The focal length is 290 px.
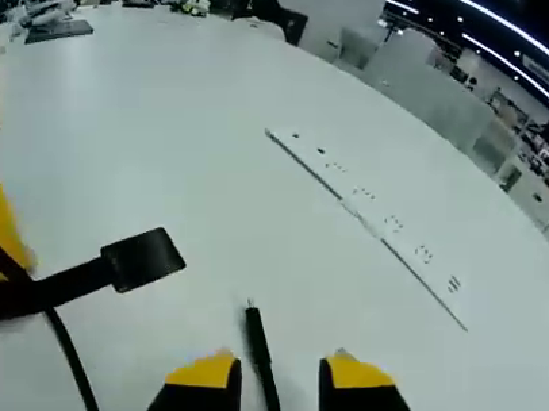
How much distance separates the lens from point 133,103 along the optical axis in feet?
0.939

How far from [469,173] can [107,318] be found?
68.1cm

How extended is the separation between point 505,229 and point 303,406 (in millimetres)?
484

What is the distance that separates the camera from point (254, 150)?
280 millimetres

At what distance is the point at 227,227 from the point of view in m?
0.193

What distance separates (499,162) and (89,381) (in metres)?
2.151

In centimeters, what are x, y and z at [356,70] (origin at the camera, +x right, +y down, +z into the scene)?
(71.3, -119.2, 223.4)

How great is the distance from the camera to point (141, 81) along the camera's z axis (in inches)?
13.39

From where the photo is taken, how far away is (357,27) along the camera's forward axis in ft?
7.150

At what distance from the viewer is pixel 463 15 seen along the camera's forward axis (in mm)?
3387

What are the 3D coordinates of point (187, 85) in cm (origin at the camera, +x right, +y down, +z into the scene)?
(-12.3, -17.0, 36.4)

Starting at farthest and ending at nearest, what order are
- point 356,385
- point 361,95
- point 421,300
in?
point 361,95 → point 421,300 → point 356,385

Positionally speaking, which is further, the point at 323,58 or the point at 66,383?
the point at 323,58

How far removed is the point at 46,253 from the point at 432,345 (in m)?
0.265

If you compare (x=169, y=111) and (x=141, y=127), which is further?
(x=169, y=111)

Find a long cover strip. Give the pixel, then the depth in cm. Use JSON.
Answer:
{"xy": [375, 212], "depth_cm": 26.4}

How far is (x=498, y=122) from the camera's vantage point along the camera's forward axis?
4.583ft

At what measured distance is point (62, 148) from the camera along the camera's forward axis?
19.7cm
